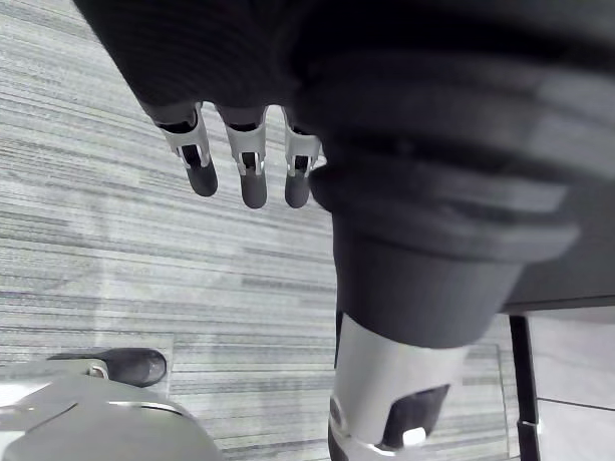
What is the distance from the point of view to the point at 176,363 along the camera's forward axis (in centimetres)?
52.5

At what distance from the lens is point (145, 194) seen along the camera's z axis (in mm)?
567

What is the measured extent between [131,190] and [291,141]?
517 millimetres

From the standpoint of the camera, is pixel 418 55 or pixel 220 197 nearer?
pixel 418 55

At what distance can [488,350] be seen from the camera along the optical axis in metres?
0.841

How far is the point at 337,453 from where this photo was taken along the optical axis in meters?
0.099

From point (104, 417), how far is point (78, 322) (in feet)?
1.310

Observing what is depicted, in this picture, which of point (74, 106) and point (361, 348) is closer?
point (361, 348)

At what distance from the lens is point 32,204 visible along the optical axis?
0.493m

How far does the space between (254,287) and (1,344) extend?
389 millimetres

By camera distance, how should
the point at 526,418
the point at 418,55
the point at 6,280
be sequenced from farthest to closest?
the point at 526,418 → the point at 6,280 → the point at 418,55

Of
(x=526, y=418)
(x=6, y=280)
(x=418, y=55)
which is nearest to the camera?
(x=418, y=55)

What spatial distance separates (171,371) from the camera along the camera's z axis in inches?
20.46

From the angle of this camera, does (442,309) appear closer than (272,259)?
Yes

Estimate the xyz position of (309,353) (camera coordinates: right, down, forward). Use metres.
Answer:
(0.005, 0.257, 0.624)

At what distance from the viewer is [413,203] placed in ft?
0.173

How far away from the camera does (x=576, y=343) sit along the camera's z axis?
2.623ft

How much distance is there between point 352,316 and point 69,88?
70.8 cm

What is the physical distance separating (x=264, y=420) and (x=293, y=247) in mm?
343

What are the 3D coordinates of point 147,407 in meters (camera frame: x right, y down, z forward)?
(-0.103, 0.114, 0.192)

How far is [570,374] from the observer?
0.797m

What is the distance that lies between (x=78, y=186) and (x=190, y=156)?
0.502 metres

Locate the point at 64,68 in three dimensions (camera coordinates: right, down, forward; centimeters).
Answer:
(-43.6, -29.0, 56.0)
